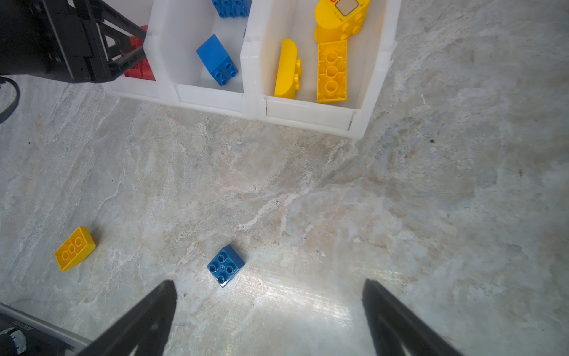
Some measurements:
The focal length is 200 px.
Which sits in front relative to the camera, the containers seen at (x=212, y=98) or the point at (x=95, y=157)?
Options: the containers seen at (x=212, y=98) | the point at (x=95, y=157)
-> the containers seen at (x=212, y=98)
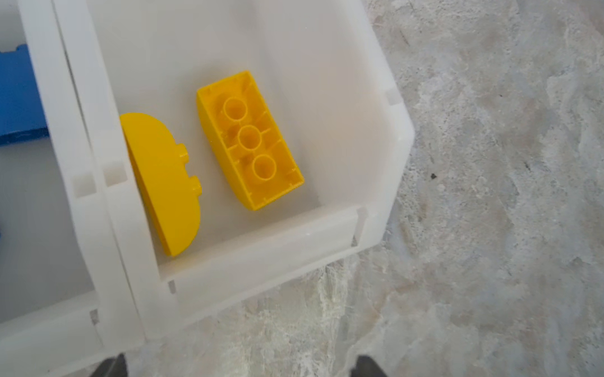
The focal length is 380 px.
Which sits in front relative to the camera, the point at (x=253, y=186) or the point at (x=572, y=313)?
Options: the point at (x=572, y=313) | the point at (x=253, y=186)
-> the point at (x=253, y=186)
